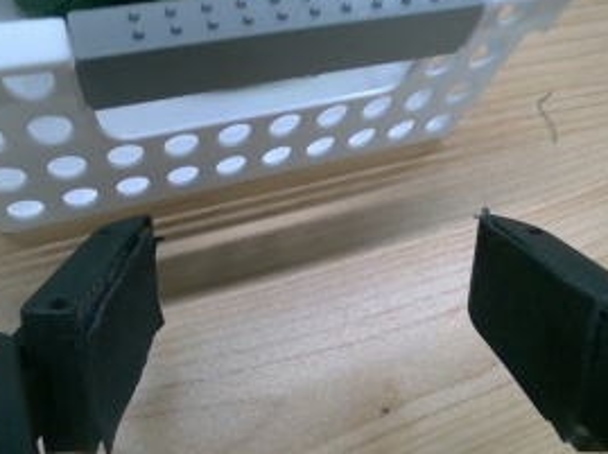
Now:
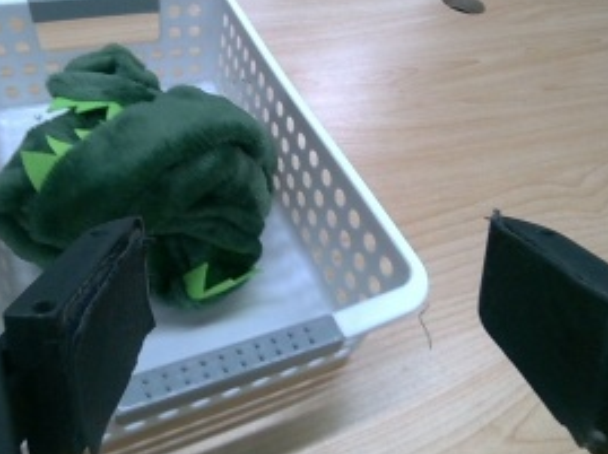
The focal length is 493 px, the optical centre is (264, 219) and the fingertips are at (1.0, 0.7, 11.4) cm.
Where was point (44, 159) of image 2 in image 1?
out of view
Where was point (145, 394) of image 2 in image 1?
[133, 35]
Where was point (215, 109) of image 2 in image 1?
out of view
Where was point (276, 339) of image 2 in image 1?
out of view
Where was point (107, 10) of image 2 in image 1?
out of view
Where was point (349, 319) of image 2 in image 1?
out of view
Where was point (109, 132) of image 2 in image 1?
out of view
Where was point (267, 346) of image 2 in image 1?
out of view
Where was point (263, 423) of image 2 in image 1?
[319, 212]
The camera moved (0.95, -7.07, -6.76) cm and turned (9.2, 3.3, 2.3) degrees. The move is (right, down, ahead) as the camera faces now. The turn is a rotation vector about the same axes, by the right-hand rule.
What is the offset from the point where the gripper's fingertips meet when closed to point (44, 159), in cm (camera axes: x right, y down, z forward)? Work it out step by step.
In image 1: out of view, so can't triangulate
Depth ≈ 19.4 cm
Right of the camera = (x − centre x) × depth ÷ focal length = (44 − 264) × 19.4 ÷ 493 = -8.7 cm
Down from the camera = (y − centre y) × depth ÷ focal length = (159 − 219) × 19.4 ÷ 493 = -2.4 cm
Offset = (right, down, depth) − fingertips = (-8.7, -2.4, 19.4) − (1.0, 0.7, 11.4) = (-9.7, -3.1, 8.0) cm
Between the fingers? no
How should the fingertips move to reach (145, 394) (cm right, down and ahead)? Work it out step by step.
In image 1: (133, 35)
Lens distortion: small
Corrected for the turn = (133, 35) rotated by (-9.2, -3.3, -2.3) degrees = (103, 124)
Shift in y = 124 − 394 = -270 px
Pixels from centre = 124 − 219 = -95 px
Depth = (focal length × move down − pixels from centre × move ahead) ÷ shift = (493 × (-7.07) − (-95) × (-6.76)) ÷ (-270) = (-3485.51 − 642.2) ÷ (-270) = -4127.71 ÷ (-270) = 15.3 cm
Right of the camera = (x − centre x) × depth ÷ focal length = (145 − 264) × 15.3 ÷ 493 = -3.7 cm
Down from the camera = (y − centre y) × depth ÷ focal length = (394 − 219) × 15.3 ÷ 493 = 5.4 cm
Offset = (right, down, depth) − fingertips = (-3.7, 5.4, 15.3) − (1.0, 0.7, 11.4) = (-4.7, 4.7, 3.9) cm
Between the fingers? no
